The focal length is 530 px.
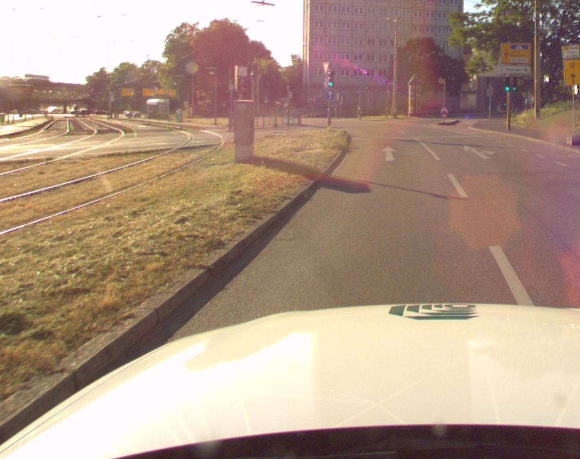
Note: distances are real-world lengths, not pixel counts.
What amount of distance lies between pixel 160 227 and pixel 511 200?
4.93 meters

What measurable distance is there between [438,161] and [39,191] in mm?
8705

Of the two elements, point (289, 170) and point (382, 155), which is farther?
point (382, 155)

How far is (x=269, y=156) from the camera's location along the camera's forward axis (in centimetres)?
1501

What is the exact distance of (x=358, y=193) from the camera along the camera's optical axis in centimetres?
939

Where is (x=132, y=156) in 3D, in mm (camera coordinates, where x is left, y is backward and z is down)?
(4662, -18166, -2339)

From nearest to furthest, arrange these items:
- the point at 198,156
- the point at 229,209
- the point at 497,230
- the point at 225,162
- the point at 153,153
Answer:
the point at 497,230 → the point at 229,209 → the point at 225,162 → the point at 198,156 → the point at 153,153

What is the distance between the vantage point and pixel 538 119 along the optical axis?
1189 inches

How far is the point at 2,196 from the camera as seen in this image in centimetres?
1058

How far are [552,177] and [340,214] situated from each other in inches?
204

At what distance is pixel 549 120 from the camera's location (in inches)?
1096

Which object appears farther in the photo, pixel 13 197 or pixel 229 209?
pixel 13 197

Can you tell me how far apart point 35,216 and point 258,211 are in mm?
3280

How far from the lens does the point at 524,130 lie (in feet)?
82.7

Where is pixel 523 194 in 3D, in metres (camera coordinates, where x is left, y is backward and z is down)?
(-3.94, -8.53, -0.49)

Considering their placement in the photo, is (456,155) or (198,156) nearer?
(456,155)

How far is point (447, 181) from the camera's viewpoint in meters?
10.3

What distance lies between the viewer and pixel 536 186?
919 cm

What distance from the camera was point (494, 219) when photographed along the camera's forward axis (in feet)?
22.6

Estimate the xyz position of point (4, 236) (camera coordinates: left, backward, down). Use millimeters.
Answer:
(3200, -7462, -29)

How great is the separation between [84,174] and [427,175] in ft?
25.3

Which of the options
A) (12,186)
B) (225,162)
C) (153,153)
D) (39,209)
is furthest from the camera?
(153,153)

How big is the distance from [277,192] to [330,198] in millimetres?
858
